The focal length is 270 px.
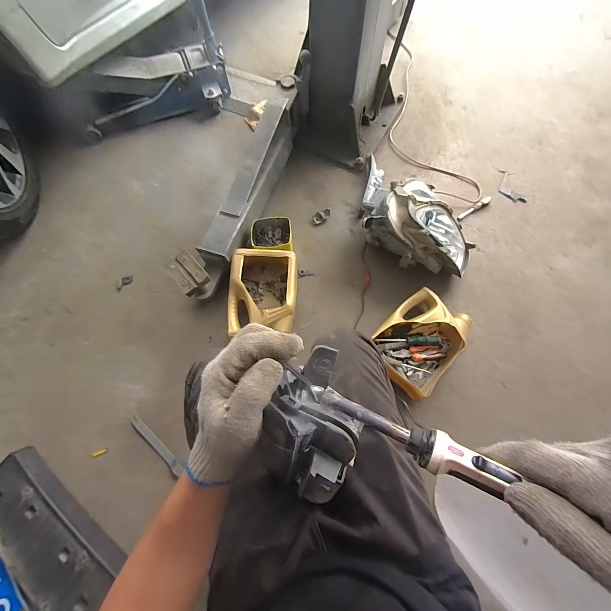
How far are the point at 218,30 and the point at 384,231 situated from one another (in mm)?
1515

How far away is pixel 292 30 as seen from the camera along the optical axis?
1.41m

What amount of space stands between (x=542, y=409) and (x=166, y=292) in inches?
48.23

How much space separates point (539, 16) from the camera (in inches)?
57.55

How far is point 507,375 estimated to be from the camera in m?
0.80

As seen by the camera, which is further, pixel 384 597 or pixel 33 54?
pixel 33 54

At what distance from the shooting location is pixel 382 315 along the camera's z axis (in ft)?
2.95

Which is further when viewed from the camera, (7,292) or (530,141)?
(530,141)

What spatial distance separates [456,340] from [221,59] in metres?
1.48

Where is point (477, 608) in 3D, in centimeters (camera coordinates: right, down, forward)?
(22.5, 39.7, 35.7)

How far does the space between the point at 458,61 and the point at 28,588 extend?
8.064 ft

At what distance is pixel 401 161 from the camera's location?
112.5 centimetres

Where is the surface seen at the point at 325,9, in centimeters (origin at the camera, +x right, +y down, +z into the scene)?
(6.2, -90.1, 83.1)

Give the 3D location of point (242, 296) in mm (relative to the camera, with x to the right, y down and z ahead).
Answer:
(-198, -28, 857)

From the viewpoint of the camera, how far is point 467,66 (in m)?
1.35

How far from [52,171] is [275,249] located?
102.1 centimetres

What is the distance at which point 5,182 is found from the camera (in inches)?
37.37

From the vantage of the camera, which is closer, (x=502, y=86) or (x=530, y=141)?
(x=530, y=141)

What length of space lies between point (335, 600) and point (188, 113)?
163.9 cm

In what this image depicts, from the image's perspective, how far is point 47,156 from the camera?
3.593ft

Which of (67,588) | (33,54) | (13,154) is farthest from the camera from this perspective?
(13,154)

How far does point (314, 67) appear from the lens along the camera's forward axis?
960mm

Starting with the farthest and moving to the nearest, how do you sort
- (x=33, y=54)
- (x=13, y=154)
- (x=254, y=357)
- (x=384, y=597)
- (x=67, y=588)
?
(x=13, y=154) > (x=33, y=54) > (x=67, y=588) > (x=384, y=597) > (x=254, y=357)
